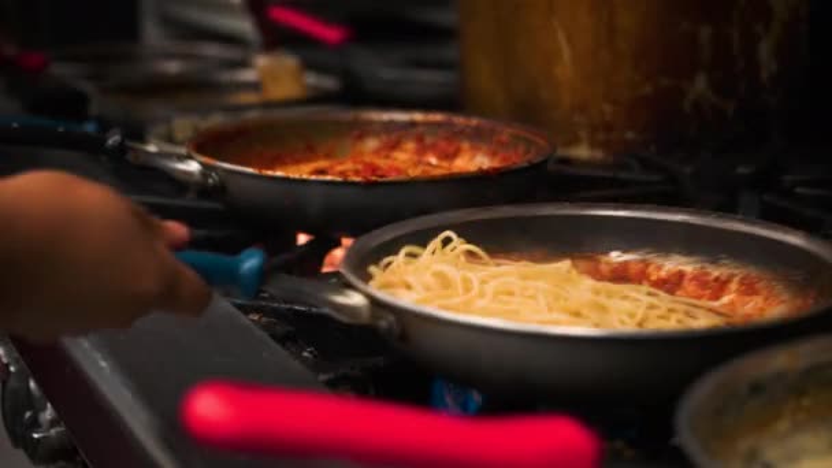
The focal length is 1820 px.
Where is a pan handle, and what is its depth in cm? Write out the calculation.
Position in the image: (283, 286)
Opposite edges: (177, 253), (393, 322)
Size in pixels = sqrt((393 - 177)^2 + (322 - 253)^2) = 227 px
True size: about 12.5 cm
Depth = focal length * true size / size in pixels = 1820 * 12.5 / 227 = 100.2 cm
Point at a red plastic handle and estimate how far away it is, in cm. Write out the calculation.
Position in the image: (308, 25)
Opposite edges: (267, 10), (348, 39)
Size in pixels = sqrt((348 - 267)^2 + (39 - 10)^2) = 86 px
True size: about 8.9 cm
Depth = focal length * true size / size in pixels = 1820 * 8.9 / 86 = 188.3 cm
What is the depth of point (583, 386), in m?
0.91
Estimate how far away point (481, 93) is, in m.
1.57
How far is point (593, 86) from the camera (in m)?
1.47
